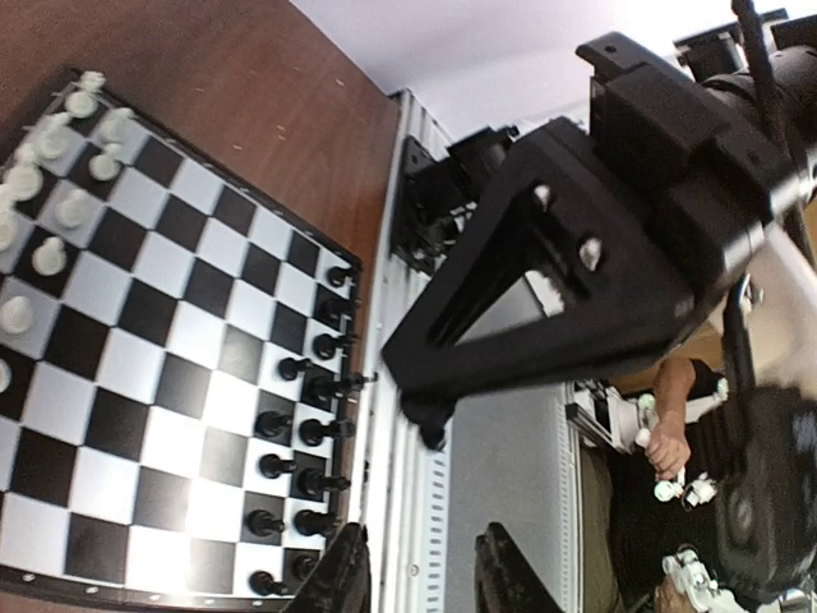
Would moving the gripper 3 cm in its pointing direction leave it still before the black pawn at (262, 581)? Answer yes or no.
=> yes
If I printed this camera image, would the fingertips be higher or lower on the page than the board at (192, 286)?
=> In the camera image, the fingertips appear lower than the board at (192, 286).
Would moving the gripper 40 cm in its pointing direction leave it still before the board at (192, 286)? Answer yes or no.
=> no
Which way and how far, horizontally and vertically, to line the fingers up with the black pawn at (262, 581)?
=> Approximately 9.1 cm to the left and 13.2 cm down.
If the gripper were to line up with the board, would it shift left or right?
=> From what I can see, left.
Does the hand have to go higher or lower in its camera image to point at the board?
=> The answer is up.
